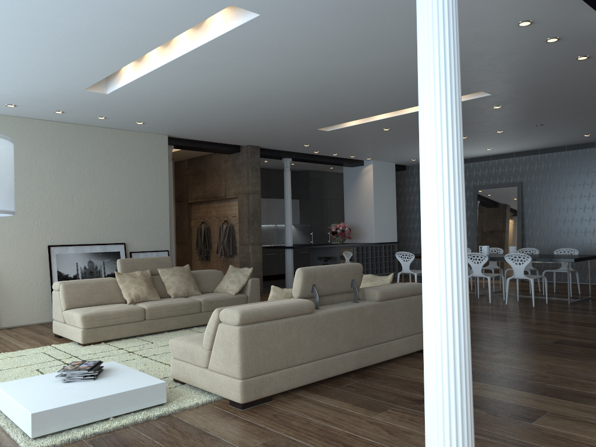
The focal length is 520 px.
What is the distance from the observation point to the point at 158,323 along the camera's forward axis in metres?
6.39

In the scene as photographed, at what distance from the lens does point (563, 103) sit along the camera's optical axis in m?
7.39

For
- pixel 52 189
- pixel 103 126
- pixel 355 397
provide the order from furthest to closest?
pixel 103 126 → pixel 52 189 → pixel 355 397

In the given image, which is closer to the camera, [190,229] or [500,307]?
[500,307]

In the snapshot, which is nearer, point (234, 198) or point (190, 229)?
point (234, 198)

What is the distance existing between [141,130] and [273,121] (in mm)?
2271

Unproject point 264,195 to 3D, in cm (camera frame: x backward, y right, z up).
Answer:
(-1392, -90, 75)

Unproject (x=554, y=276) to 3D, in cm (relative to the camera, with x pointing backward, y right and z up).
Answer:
(-961, 478, -99)

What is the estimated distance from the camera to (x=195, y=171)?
11.7m

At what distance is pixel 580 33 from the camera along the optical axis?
472cm

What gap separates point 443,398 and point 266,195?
40.0 feet

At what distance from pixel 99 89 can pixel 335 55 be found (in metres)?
3.01

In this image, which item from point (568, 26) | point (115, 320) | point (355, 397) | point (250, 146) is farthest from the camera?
point (250, 146)

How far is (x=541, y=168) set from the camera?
11639mm

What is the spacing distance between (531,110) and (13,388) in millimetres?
7473

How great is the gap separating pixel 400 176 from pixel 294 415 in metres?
11.6

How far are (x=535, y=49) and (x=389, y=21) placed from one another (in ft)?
5.77

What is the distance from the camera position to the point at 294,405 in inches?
146

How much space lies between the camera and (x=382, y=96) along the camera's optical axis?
6794 mm

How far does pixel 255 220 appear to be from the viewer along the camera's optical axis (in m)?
10.3

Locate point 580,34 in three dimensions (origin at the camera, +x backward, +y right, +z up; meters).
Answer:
(-4.75, 2.60, 1.74)

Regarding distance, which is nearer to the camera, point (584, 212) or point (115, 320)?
point (115, 320)

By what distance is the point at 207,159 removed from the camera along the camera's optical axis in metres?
11.3
